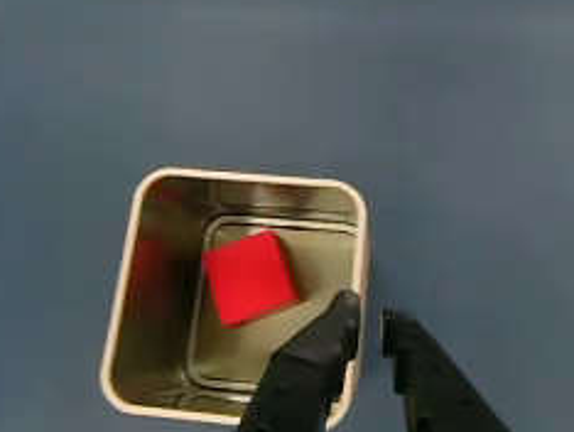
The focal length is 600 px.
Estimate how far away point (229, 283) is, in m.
0.255
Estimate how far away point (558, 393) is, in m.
0.260
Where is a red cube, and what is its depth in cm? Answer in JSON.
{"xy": [248, 276], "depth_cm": 25.5}
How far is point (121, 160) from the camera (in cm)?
29.5
